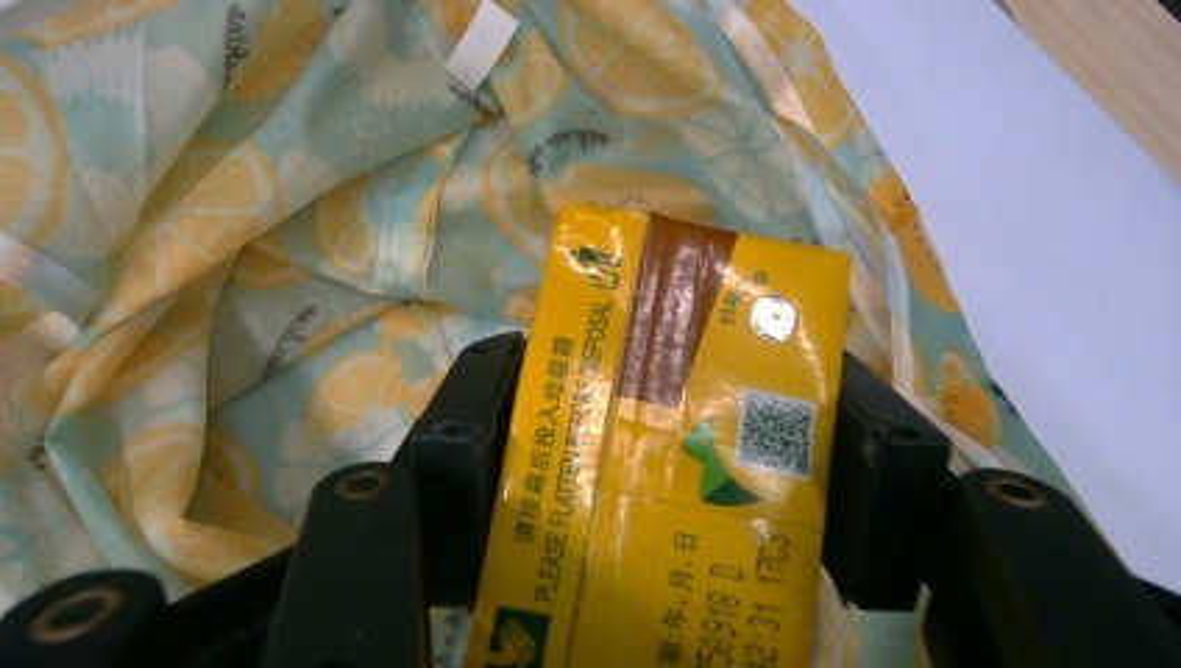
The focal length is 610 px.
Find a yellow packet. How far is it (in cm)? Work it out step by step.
Pixel: (653, 560)
Endpoints: (511, 433), (826, 472)
Span in the image = √((826 - 511)² + (472 - 433)²) = 317 px
Real span ≈ 4.0 cm
Distance = focal length · real span / span in the image = 610 · 4.0 / 317 = 7.7 cm
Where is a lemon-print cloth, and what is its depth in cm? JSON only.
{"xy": [279, 201], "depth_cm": 13.7}
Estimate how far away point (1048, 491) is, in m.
0.07
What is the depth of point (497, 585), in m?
0.07
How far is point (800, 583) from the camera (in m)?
0.07
